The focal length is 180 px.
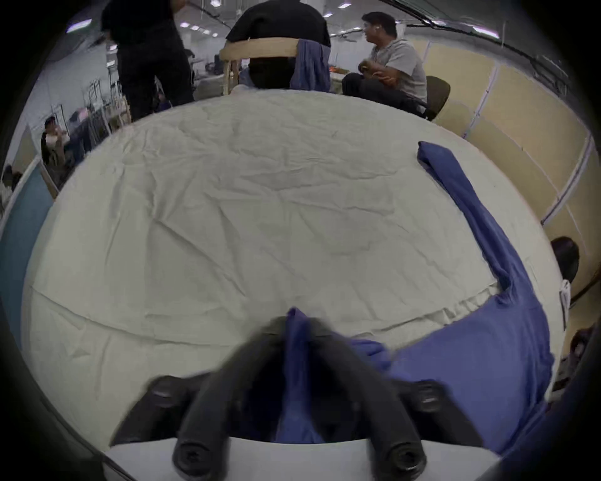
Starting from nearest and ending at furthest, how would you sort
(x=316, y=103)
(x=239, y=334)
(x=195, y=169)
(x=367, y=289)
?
(x=239, y=334) → (x=367, y=289) → (x=195, y=169) → (x=316, y=103)

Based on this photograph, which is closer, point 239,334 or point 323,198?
point 239,334

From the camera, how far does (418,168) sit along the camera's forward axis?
237 millimetres

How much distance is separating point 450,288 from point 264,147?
0.273 metres

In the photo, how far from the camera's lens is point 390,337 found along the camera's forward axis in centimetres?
10.4

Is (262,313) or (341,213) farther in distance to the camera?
(341,213)

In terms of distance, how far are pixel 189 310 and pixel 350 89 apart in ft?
4.349

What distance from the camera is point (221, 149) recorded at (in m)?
0.213

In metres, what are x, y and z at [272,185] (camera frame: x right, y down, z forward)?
(-0.029, -0.057, 0.175)

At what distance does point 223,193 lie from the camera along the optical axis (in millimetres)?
165

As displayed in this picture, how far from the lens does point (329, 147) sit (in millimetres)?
233

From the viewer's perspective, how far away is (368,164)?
217 millimetres

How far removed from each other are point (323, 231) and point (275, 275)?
0.180 ft

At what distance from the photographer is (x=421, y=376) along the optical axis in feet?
0.262

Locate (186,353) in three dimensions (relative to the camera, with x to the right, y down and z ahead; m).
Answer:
(-0.076, 0.074, 0.088)

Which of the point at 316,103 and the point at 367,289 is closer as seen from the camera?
the point at 367,289

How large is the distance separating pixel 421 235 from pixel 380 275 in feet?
0.249

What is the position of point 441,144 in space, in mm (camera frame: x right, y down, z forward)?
(413, -285, 365)

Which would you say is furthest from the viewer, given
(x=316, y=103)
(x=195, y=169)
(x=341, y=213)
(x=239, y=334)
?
(x=316, y=103)

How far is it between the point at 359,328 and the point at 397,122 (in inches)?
21.18

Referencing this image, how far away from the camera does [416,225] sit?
0.539ft

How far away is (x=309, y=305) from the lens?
0.376 ft

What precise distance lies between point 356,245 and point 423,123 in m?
0.723
